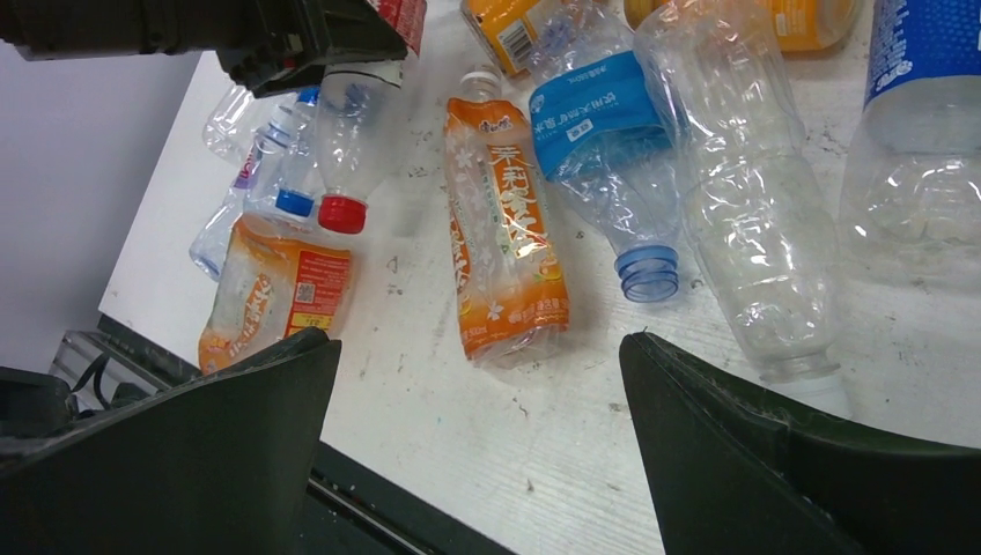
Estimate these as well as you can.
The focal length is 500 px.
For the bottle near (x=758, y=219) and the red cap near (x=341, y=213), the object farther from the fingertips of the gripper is the red cap.
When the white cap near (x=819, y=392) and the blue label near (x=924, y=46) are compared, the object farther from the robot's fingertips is the blue label.
